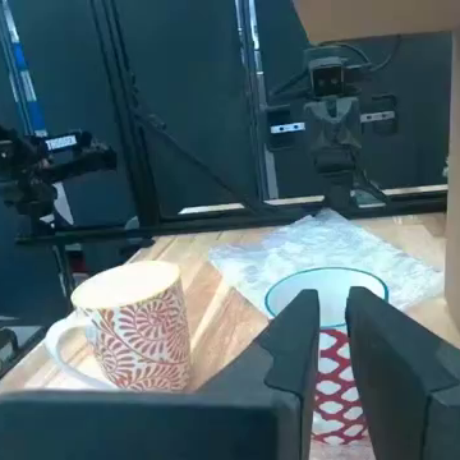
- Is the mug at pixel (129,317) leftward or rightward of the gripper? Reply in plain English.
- I'd say left.
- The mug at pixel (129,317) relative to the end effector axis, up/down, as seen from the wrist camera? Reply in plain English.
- 11.4 cm down in the wrist view.
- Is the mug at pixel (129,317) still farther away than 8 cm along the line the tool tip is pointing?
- Yes.
